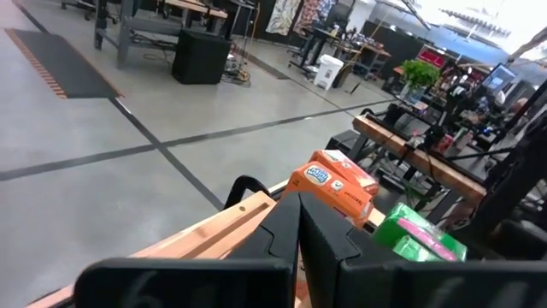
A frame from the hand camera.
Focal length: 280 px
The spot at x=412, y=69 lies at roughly 6 ft from the camera.
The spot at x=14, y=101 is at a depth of 6 ft.
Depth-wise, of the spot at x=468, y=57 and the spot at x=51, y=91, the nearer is the spot at x=51, y=91.
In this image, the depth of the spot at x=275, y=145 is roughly 9 ft.
